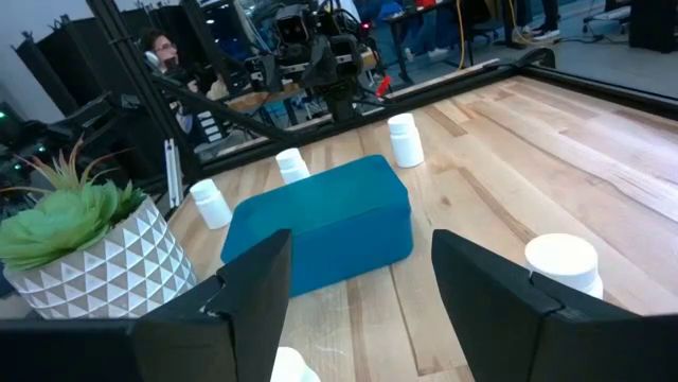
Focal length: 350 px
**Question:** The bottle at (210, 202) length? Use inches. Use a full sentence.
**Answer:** At full length, the bottle at (210, 202) measures close to 2.9 in.

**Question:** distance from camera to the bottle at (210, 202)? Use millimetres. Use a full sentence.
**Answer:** The estimated depth of the bottle at (210, 202) from the camera is 510 mm.

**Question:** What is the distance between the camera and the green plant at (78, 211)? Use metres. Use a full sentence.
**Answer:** The camera is separated from the green plant at (78, 211) by 0.298 m.

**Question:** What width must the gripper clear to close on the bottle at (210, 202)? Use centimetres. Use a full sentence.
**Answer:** The bottle at (210, 202) has a width of 4.1 cm.

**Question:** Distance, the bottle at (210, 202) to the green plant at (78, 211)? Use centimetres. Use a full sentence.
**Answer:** The actual distance between the bottle at (210, 202) and the green plant at (78, 211) is close to 21.6 cm.

